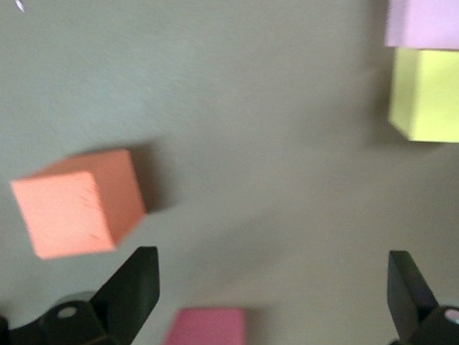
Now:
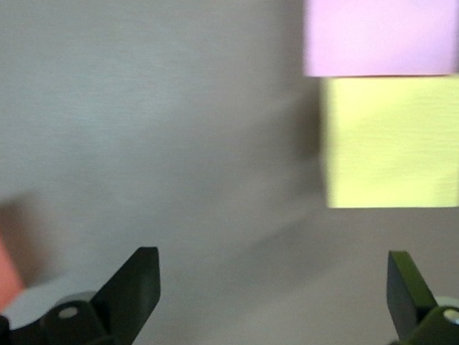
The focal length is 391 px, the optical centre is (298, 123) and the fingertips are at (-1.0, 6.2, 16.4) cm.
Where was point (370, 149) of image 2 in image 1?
[440, 99]
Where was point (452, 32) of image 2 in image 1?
out of view
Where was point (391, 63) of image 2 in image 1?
[458, 41]
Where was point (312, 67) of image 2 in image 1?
[407, 41]
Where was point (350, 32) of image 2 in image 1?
[433, 19]
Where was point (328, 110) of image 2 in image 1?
[415, 71]
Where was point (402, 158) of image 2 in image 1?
out of view
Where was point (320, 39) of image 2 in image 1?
[413, 22]
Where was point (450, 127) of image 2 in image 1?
out of view
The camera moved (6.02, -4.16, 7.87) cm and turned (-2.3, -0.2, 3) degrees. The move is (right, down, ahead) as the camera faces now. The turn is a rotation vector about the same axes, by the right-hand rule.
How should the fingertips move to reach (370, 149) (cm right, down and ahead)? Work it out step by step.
In image 1: (440, 99)
Lens distortion: small
Without the rotation = (440, 99) rotated by (2.3, 0.2, -3) degrees = (440, 76)
Parallax in y = 76 − 149 = -73 px
Pixels from centre = 76 − 123 = -47 px
Depth = (focal length × move down − pixels from centre × move ahead) ÷ parallax = (391 × (-4.16) − (-47) × 7.87) ÷ (-73) = (-1626.56 − (-369.89)) ÷ (-73) = -1256.67 ÷ (-73) = 17.2 cm
Right of the camera = (x − centre x) × depth ÷ focal length = (370 − 298) × 17.2 ÷ 391 = 3.2 cm
Down from the camera = (y − centre y) × depth ÷ focal length = (149 − 123) × 17.2 ÷ 391 = 1.1 cm
Offset = (right, down, depth) − fingertips = (3.2, 1.1, 17.2) − (-1.0, 6.2, 16.4) = (4.2, -5.1, 0.8) cm
Between the fingers? no
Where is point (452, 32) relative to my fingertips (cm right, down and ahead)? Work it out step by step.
In image 1: out of view, so can't triangulate
Depth by eye ≈ 16.2 cm
Right of the camera = (x − centre x) × depth ÷ focal length = (452 − 298) × 16.2 ÷ 391 = 6.4 cm
Down from the camera = (y − centre y) × depth ÷ focal length = (32 − 123) × 16.2 ÷ 391 = -3.8 cm
Offset = (right, down, depth) − fingertips = (6.4, -3.8, 16.2) − (-1.0, 6.2, 16.4) = (7.4, -10.0, -0.2) cm
Between the fingers? no
